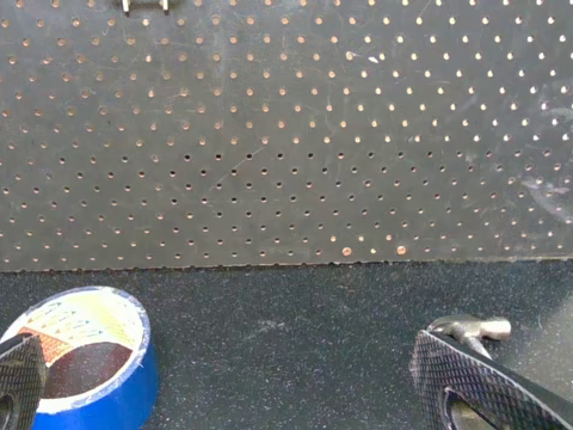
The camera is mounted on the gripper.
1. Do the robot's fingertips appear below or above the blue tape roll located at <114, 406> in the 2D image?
above
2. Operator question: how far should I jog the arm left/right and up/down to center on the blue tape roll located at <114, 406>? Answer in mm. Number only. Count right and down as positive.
-64, 115
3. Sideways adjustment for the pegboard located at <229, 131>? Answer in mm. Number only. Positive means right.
-4
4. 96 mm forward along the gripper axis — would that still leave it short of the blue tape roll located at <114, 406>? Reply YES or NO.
NO
